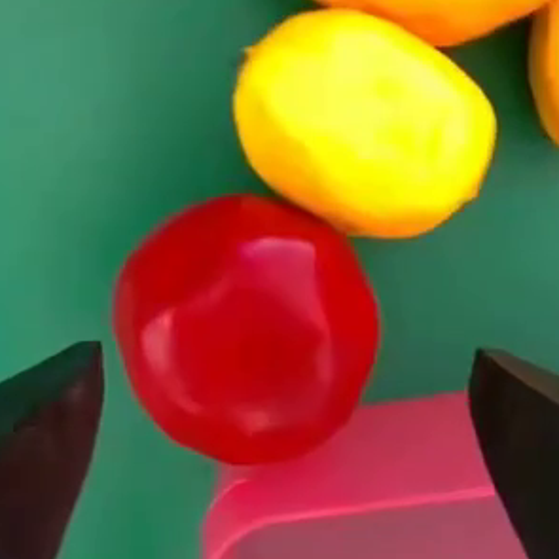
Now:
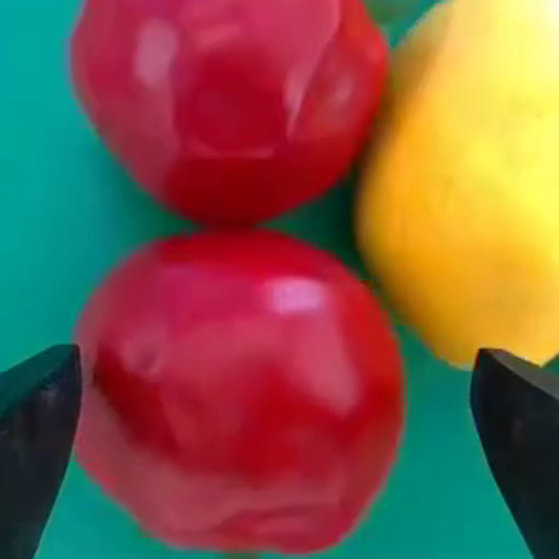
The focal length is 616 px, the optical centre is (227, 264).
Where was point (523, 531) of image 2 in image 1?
on the gripper
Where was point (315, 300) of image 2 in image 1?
moved
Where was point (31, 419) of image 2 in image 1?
on the gripper
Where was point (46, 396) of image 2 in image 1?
on the gripper
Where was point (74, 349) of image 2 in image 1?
on the gripper
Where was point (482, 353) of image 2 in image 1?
on the gripper
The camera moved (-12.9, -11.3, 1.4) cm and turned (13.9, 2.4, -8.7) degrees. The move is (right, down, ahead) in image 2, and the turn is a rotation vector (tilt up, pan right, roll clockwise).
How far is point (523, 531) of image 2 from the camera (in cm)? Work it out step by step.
Same point in image 1: it moves with the camera, so can't triangulate
Estimated depth ≈ 9.1 cm
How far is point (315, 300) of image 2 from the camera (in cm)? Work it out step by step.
Same point in image 1: it moved, so can't triangulate
Estimated depth ≈ 10.8 cm
